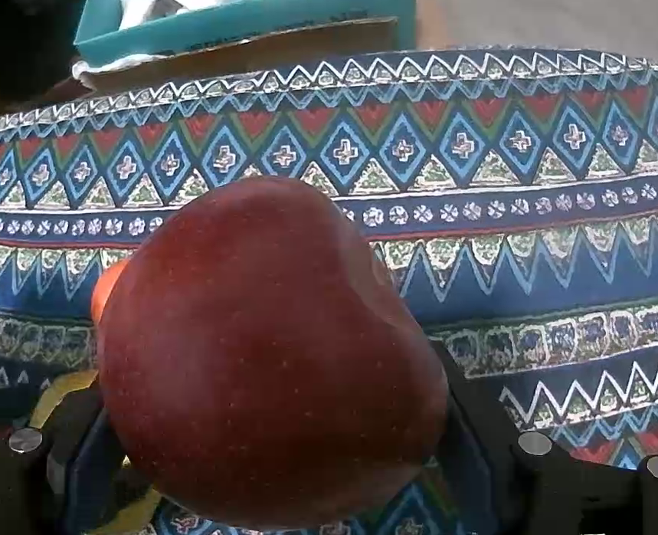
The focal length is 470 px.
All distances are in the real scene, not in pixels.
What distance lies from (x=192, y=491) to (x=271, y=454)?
0.018m

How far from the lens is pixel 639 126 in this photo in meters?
0.247

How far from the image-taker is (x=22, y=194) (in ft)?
0.940

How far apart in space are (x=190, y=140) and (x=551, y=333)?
239 mm

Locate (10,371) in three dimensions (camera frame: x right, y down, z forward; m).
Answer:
(-0.193, 0.069, 0.239)

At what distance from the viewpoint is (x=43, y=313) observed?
0.839 ft

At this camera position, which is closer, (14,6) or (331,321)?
(331,321)

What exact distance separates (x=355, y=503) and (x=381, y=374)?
27mm

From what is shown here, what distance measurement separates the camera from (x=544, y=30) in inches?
32.54

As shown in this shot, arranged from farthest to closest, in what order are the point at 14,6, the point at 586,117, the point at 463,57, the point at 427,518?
the point at 14,6, the point at 463,57, the point at 586,117, the point at 427,518

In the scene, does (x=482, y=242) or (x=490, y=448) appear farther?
(x=482, y=242)

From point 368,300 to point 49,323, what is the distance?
25.2 cm

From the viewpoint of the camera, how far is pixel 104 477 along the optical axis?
77 mm

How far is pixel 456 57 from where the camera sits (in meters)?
0.275

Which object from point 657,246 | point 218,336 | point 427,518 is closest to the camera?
point 218,336

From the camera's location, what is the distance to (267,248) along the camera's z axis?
0.230ft

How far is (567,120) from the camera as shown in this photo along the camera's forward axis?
257mm

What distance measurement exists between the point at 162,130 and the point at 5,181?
5.32 inches

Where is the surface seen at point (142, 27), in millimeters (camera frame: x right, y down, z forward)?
(-176, -229, 385)

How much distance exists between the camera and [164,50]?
0.412m

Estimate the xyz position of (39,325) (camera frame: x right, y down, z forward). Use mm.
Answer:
(-177, 39, 252)

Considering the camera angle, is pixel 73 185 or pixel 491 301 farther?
pixel 73 185

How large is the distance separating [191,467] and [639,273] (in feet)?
0.817
